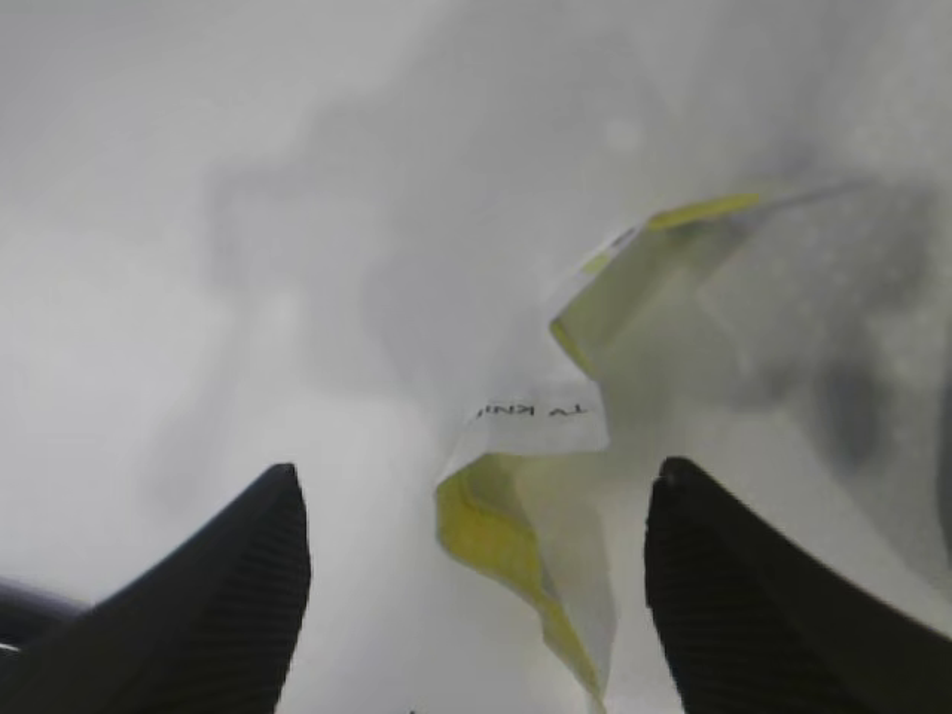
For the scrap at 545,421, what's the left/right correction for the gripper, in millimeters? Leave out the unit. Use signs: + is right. 17
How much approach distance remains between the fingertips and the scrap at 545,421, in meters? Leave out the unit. 0.040
